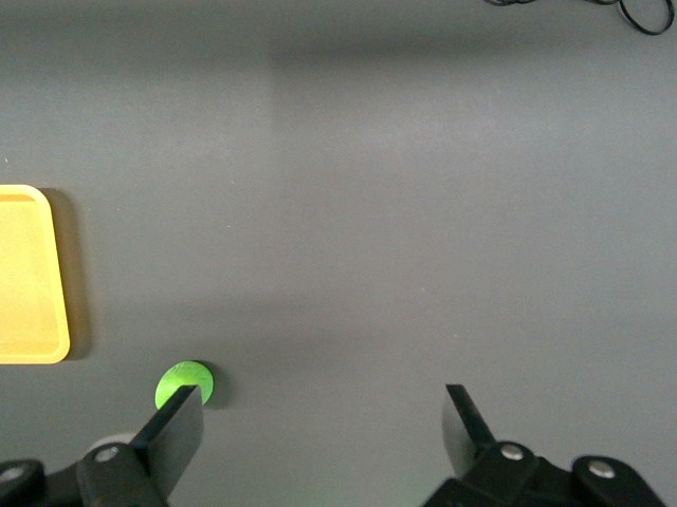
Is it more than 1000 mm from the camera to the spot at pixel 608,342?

no

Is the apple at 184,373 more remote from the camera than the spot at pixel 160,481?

yes

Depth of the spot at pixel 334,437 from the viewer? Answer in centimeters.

64.1

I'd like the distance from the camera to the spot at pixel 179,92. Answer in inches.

22.0

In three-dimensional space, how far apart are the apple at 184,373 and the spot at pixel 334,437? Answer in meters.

0.251

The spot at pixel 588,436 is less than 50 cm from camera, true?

no

